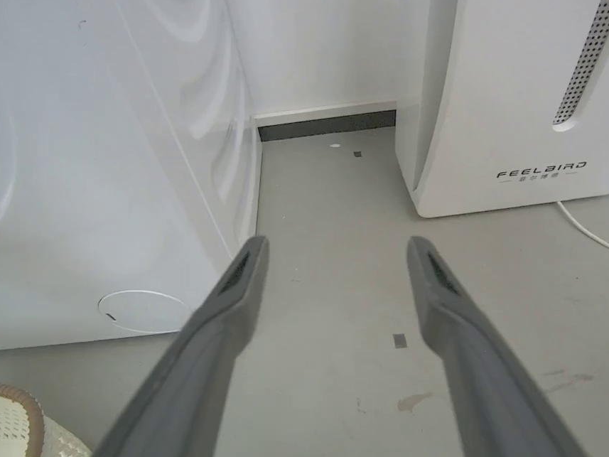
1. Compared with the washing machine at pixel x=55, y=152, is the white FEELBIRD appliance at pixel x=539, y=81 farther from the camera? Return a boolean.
true
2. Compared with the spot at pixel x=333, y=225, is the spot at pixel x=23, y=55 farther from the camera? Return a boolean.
false
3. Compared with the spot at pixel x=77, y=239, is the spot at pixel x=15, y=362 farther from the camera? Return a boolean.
true
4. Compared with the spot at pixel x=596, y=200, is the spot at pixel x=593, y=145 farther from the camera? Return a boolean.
false
